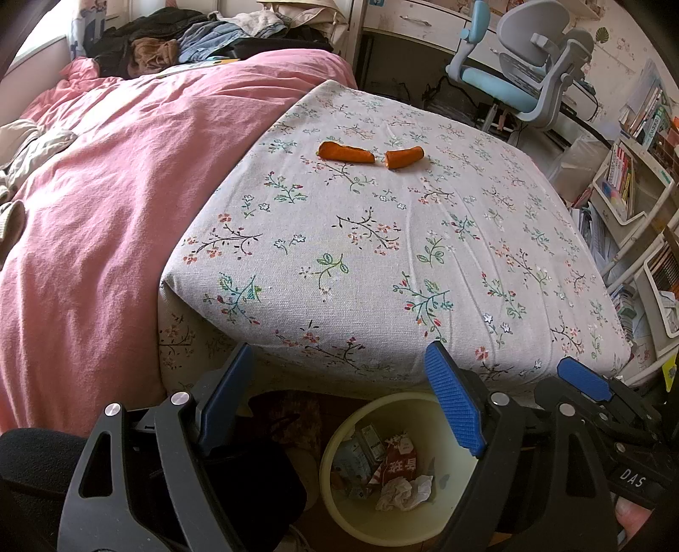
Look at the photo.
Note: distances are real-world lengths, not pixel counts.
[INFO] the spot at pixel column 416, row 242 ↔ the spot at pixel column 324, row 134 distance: 19.9 cm
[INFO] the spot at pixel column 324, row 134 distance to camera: 30.2 cm
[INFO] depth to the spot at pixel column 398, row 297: 17.1 cm
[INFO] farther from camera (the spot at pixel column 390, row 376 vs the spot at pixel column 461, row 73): the spot at pixel column 461, row 73
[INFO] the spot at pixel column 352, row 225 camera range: 20.7 cm
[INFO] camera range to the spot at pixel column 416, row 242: 20.8 cm
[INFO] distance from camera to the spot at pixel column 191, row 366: 19.0 cm
